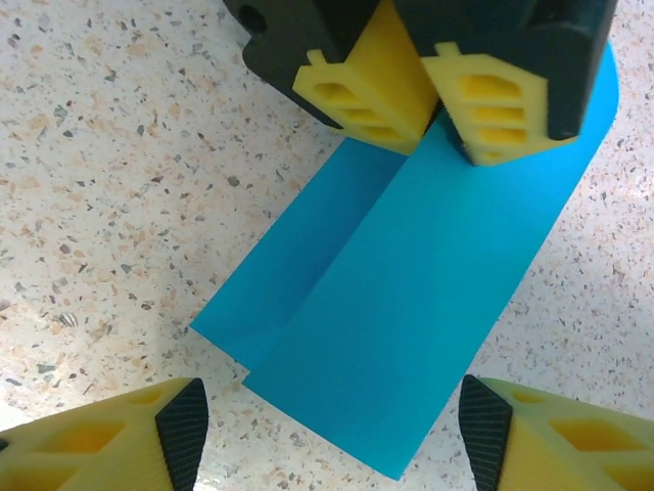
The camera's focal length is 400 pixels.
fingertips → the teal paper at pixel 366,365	0.9 inches
